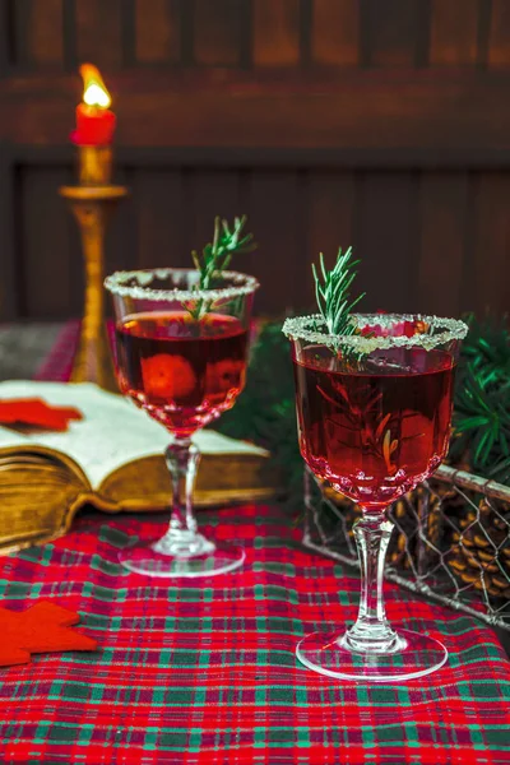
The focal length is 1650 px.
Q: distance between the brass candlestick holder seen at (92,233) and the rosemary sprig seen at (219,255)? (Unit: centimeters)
Around 12.2 cm.
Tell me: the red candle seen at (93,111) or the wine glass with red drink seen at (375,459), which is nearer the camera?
That would be the wine glass with red drink.
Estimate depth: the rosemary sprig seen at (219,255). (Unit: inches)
Somewhere near 36.7 in.
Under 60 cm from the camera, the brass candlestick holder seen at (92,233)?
No.
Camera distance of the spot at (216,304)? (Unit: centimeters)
Roughly 84.5 cm from the viewpoint.
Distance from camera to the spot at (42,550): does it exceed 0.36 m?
Yes.
